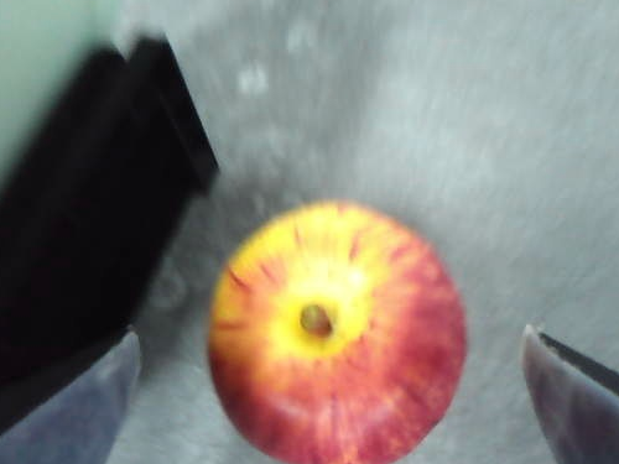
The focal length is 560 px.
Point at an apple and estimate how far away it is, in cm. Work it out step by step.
Location: (338, 334)
Edges: (212, 299), (460, 377)
Size in pixels = √((460 - 212)² + (377 - 299)²) = 260 px
True size ≈ 6.9 cm
Distance from the camera = focal length · true size / size in pixels = 560 · 6.9 / 260 = 14.9 cm
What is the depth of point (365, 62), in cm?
24.9
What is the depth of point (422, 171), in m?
0.23
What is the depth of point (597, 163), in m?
0.23
